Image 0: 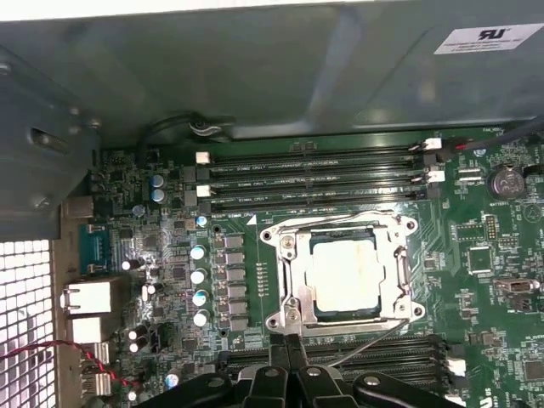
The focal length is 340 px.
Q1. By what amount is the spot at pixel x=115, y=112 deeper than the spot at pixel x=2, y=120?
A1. Measured from the camera, the spot at pixel x=115, y=112 sits behind the spot at pixel x=2, y=120 by 51 millimetres.

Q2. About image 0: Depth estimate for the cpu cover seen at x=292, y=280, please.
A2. The cpu cover seen at x=292, y=280 has a depth from the camera of 211 millimetres.

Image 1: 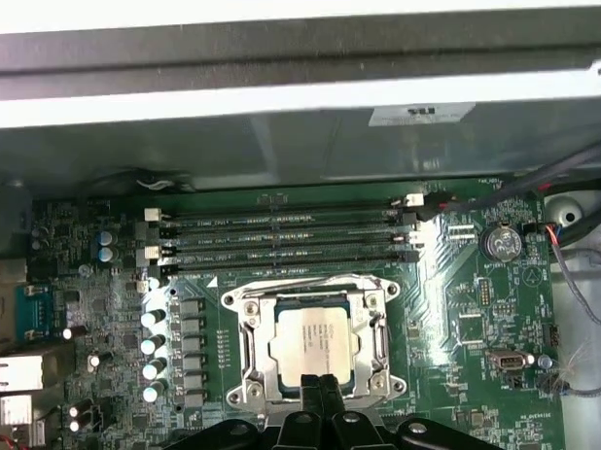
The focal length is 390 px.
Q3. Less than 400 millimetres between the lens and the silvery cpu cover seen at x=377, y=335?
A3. Yes.

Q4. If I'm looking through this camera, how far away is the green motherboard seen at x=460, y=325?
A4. The distance from the camera to the green motherboard seen at x=460, y=325 is 221 millimetres.

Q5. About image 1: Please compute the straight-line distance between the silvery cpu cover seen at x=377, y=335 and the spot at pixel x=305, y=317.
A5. The estimated distance from the spot at pixel x=305, y=317 to the silvery cpu cover seen at x=377, y=335 is 42 millimetres.

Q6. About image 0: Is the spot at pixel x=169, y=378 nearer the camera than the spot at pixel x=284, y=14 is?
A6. No.

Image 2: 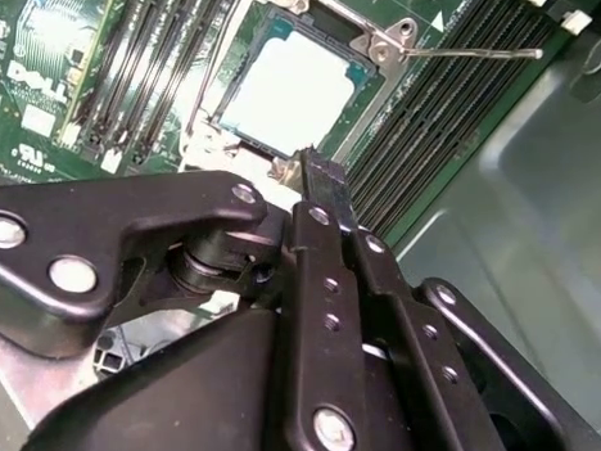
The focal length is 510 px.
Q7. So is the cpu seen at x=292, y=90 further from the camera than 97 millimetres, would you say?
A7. Yes.

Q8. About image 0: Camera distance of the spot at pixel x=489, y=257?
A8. The range from the camera to the spot at pixel x=489, y=257 is 220 millimetres.

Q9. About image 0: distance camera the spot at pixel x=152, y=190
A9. The spot at pixel x=152, y=190 sits 217 millimetres from the camera.

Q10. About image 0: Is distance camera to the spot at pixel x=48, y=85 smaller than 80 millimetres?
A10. No.

